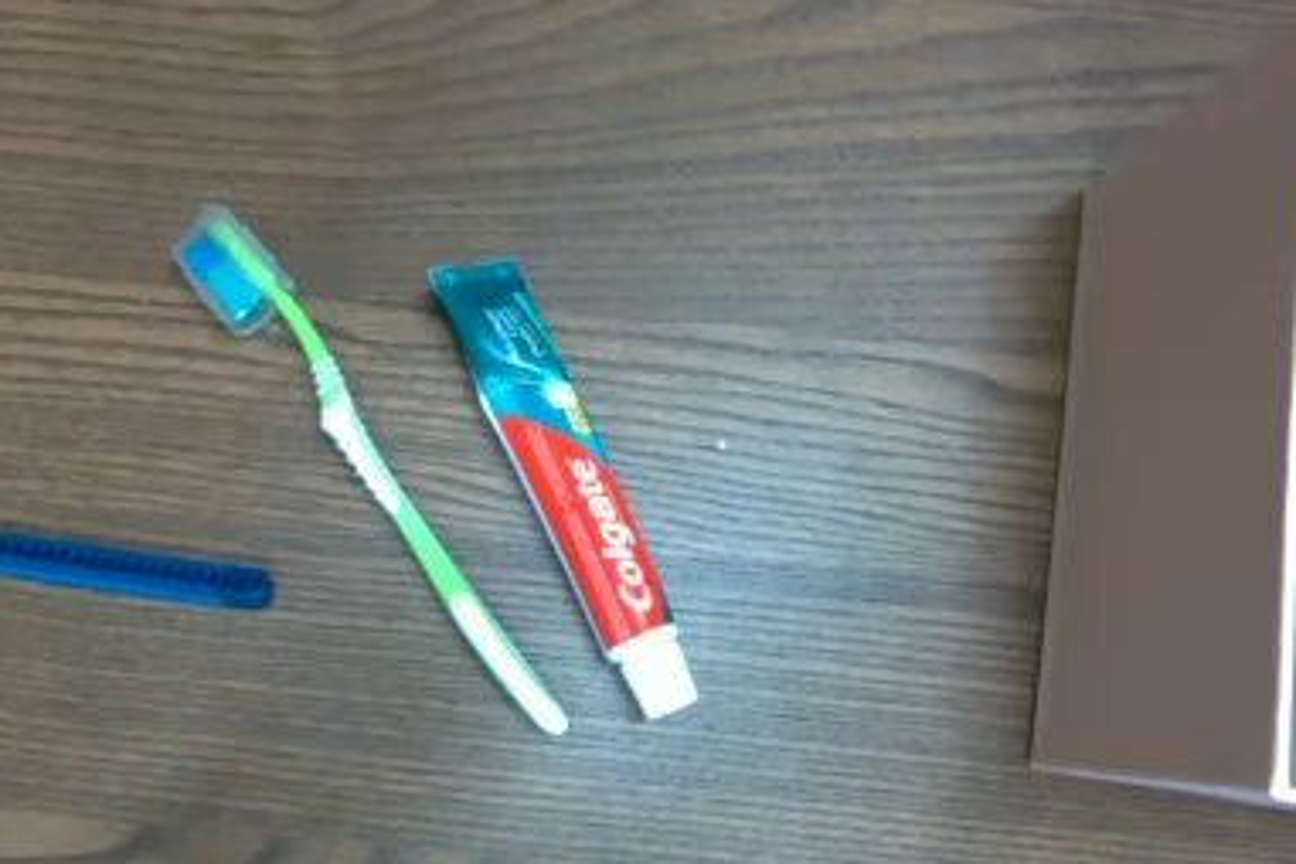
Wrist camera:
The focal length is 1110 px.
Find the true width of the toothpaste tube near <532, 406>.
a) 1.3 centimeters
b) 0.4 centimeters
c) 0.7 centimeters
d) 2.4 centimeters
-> d
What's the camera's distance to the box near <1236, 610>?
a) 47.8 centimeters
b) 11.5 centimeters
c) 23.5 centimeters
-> c
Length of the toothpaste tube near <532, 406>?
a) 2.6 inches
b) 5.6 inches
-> b
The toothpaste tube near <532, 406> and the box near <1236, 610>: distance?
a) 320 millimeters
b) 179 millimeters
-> b
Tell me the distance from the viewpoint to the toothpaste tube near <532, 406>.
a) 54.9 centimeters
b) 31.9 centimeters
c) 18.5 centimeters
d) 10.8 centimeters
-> b
